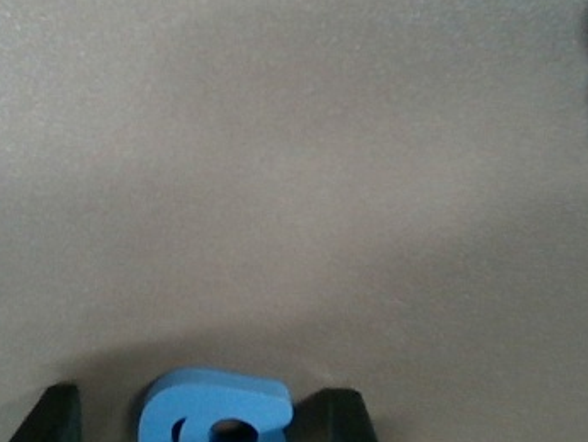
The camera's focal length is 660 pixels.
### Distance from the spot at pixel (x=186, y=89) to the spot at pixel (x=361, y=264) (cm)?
5.4 cm

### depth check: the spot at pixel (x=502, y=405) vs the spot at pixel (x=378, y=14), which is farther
the spot at pixel (x=502, y=405)

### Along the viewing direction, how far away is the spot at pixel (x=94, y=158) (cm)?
13.7 cm

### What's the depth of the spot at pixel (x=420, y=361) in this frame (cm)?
15.4 cm

